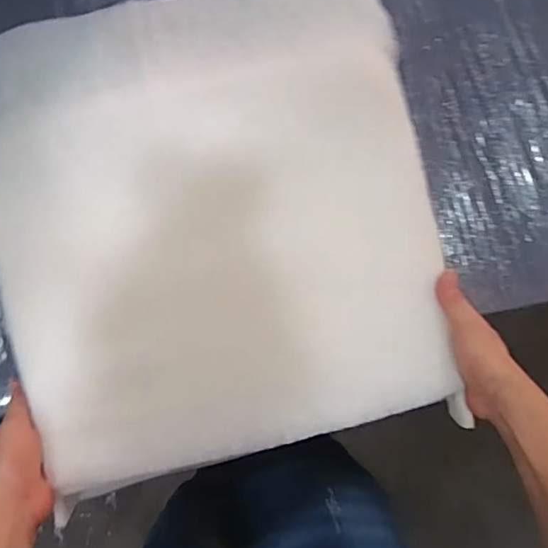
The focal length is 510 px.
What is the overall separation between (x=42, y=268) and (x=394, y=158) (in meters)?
0.38

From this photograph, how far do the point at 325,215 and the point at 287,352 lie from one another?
5.85 inches

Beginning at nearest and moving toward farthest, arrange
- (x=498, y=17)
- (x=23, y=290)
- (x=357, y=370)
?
(x=23, y=290) < (x=357, y=370) < (x=498, y=17)

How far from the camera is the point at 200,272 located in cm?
53.2

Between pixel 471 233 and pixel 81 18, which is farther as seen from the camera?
pixel 471 233

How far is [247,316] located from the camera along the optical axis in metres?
0.55

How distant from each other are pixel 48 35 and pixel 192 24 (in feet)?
0.52

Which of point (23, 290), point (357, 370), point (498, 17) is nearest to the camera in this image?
point (23, 290)

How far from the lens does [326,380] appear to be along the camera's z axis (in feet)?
1.79

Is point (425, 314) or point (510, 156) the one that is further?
point (510, 156)

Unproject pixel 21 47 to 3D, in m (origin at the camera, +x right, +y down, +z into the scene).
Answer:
(-0.277, -0.248, 0.510)

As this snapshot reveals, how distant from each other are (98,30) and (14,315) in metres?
0.32

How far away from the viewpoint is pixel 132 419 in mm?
510

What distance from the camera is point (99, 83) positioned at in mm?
498

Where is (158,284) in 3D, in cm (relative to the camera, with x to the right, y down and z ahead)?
(-12.3, 0.9, 52.1)

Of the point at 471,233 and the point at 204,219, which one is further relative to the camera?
the point at 471,233

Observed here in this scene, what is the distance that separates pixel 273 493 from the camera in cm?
63.1

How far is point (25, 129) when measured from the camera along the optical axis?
1.583ft

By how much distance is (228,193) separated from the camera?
20.62 inches

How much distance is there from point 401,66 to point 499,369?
1.157 ft

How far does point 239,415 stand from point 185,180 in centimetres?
24.9

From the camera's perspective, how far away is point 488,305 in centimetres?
64.8

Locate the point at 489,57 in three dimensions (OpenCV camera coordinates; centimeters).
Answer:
(25.3, -26.1, 62.7)
